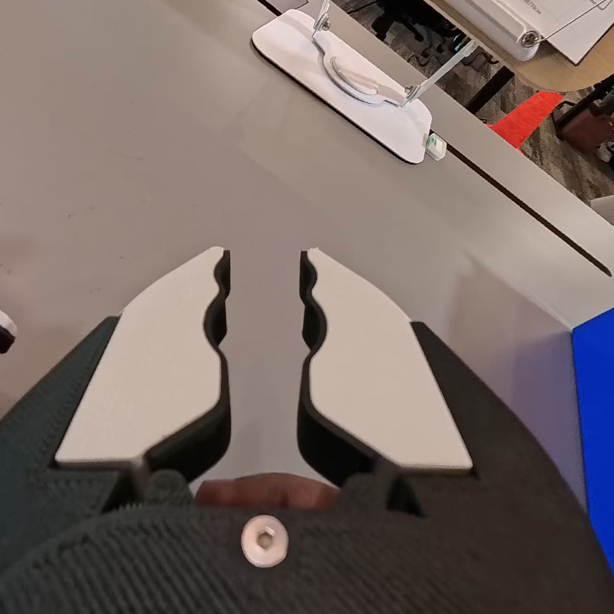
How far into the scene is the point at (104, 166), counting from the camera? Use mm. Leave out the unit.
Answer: 212
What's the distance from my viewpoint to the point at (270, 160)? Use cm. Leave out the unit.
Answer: 29.8
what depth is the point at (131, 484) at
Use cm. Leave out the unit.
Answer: 6.3
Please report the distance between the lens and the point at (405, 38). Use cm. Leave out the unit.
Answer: 293.4
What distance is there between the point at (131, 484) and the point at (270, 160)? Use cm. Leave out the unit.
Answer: 27.8
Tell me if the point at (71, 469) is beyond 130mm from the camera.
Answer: No.
